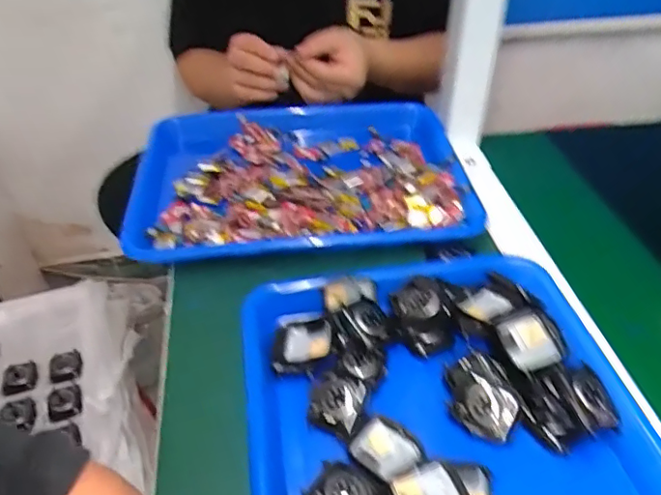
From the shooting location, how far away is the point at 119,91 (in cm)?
114.5

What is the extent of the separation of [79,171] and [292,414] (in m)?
1.19

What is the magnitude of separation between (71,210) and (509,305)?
1.29m

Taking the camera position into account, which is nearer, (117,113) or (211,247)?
(211,247)

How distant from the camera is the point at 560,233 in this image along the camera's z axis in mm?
761

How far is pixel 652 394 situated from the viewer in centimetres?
85.3

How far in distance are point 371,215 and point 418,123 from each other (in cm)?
16.1

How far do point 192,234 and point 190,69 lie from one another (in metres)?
0.51

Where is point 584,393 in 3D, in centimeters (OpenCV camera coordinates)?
(16.0, 9.2, 34.4)

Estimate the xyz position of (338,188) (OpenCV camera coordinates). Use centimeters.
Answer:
(0.8, -6.1, 56.2)

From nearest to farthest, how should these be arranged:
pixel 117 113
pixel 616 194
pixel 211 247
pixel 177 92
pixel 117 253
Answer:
pixel 211 247, pixel 616 194, pixel 177 92, pixel 117 113, pixel 117 253

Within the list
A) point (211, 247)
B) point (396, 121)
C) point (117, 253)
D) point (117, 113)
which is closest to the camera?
point (211, 247)

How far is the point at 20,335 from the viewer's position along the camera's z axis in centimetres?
69.8

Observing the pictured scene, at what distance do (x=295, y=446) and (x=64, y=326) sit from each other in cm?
48.2

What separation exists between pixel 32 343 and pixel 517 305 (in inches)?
23.32

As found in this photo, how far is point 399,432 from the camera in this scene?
357 millimetres

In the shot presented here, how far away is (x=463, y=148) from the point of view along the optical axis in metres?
0.60

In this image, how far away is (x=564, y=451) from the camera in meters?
0.36

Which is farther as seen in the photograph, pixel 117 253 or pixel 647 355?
pixel 117 253

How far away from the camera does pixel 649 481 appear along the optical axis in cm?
32.7

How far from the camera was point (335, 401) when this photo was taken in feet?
1.21

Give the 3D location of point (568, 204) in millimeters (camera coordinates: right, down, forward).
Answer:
(322, -58, 734)

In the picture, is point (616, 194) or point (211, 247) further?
point (616, 194)
